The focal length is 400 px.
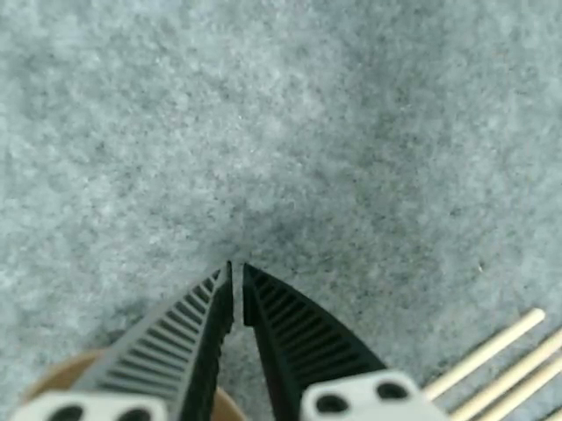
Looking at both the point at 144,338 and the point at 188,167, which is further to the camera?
the point at 188,167

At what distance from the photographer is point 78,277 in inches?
5.05

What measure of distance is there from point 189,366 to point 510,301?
5.72 inches

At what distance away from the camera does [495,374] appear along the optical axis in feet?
0.58

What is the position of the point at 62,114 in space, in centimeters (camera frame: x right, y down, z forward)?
(-6.0, -2.6, 11.6)

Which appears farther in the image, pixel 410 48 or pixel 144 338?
pixel 410 48

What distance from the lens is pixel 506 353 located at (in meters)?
0.18

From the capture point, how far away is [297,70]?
126 mm

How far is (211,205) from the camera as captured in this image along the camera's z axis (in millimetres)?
131

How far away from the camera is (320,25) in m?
0.12

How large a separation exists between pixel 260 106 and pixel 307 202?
3.6 centimetres

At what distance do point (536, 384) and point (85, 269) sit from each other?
19.6cm

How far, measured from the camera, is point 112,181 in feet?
0.40

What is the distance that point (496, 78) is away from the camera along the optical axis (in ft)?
0.46

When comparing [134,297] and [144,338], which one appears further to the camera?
[134,297]

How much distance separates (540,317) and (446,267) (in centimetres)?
5.8

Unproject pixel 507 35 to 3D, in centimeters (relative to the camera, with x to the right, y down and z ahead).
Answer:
(8.1, -5.8, 13.7)

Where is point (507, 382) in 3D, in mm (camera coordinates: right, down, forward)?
(105, 79, 177)

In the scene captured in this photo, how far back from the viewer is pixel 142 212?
0.13 metres

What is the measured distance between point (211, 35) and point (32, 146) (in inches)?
2.41
